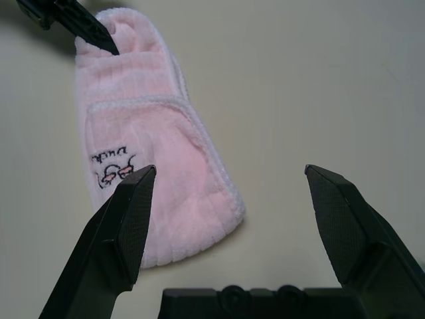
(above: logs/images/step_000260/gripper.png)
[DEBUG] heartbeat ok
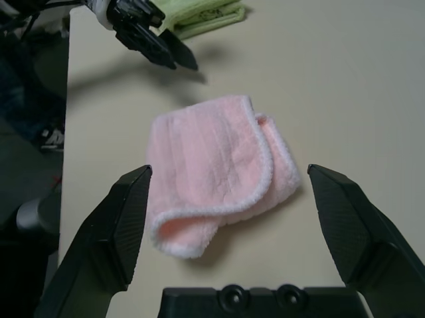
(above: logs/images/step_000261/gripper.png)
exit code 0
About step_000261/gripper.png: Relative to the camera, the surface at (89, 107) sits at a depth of 38.4 cm.
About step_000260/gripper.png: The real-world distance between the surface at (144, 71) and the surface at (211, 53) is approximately 8.8 cm.
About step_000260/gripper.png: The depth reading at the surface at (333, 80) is 32.6 cm.
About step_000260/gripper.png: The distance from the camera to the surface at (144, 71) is 29.7 cm.
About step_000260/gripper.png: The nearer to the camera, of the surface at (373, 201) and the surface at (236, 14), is the surface at (373, 201).
